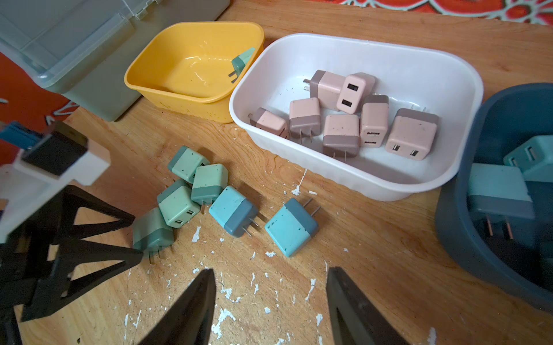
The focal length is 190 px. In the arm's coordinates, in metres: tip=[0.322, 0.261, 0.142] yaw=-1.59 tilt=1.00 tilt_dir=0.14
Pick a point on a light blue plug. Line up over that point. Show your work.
Light blue plug: pixel (292, 226)
Spot straight below the gripper: (299, 282)
Error right in the image ≈ -0.001 m
Error up in the image ≈ 0.048 m
Image right, in the arm's axes = (cos(yaw), sin(yaw)) = (cos(-1.59), sin(-1.59)) = (-0.019, -1.000)
Image up, in the arm's axes = (-sin(yaw), cos(yaw)) = (1.000, -0.019)
Move = error right * image right + error up * image up = -0.001 * (-0.019, -1.000) + 0.048 * (1.000, -0.019) = (0.048, 0.000) m
New position = tip + move = (0.322, 0.261) + (0.048, 0.000) = (0.370, 0.261) m
Distance to move = sqrt(0.048^2 + 0.000^2) = 0.048 m
Lined up before moving (within 0.02 m)? 0.048 >= 0.02, so no
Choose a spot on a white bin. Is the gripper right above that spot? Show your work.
White bin: pixel (425, 78)
Spot straight below the gripper: (299, 282)
Error right in the image ≈ 0.162 m
Error up in the image ≈ 0.194 m
Image right, in the arm's axes = (cos(yaw), sin(yaw)) = (cos(-1.59), sin(-1.59)) = (-0.019, -1.000)
Image up, in the arm's axes = (-sin(yaw), cos(yaw)) = (1.000, -0.019)
Move = error right * image right + error up * image up = 0.162 * (-0.019, -1.000) + 0.194 * (1.000, -0.019) = (0.191, -0.166) m
New position = tip + move = (0.322, 0.261) + (0.191, -0.166) = (0.513, 0.095) m
Distance to move = sqrt(0.191^2 + (-0.166)^2) = 0.253 m
Lined up (within 0.02 m)? 0.253 >= 0.02, so no
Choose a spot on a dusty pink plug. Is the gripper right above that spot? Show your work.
Dusty pink plug: pixel (263, 119)
Spot straight below the gripper: (299, 282)
Error right in the image ≈ -0.029 m
Error up in the image ≈ 0.173 m
Image right, in the arm's axes = (cos(yaw), sin(yaw)) = (cos(-1.59), sin(-1.59)) = (-0.019, -1.000)
Image up, in the arm's axes = (-sin(yaw), cos(yaw)) = (1.000, -0.019)
Move = error right * image right + error up * image up = -0.029 * (-0.019, -1.000) + 0.173 * (1.000, -0.019) = (0.174, 0.026) m
New position = tip + move = (0.322, 0.261) + (0.174, 0.026) = (0.496, 0.287) m
Distance to move = sqrt(0.174^2 + 0.026^2) = 0.176 m
Lined up (within 0.02 m)? 0.176 >= 0.02, so no
